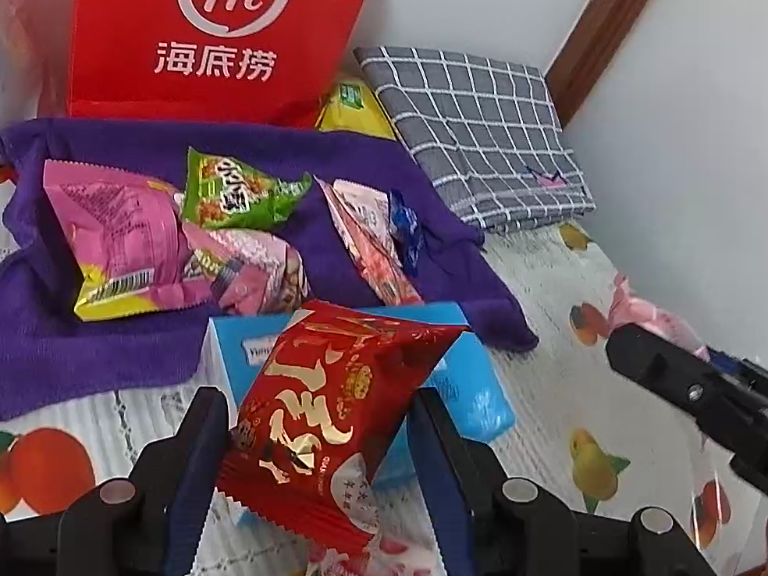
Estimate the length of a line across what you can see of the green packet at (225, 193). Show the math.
True span ≈ 6.7 cm
Opposite edges: (186, 185), (292, 209)
Span in pixels = √((292 - 186)² + (209 - 185)²) = 109 px
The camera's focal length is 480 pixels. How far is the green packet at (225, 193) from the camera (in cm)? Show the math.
Depth = focal length · true span / span in pixels = 480 · 6.7 / 109 = 29.5 cm
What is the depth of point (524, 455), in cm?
29.7
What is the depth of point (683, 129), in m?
0.528
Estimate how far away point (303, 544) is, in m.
0.216
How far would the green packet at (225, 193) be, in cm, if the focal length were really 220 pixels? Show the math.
Depth = focal length · true span / span in pixels = 220 · 6.7 / 109 = 13.5 cm
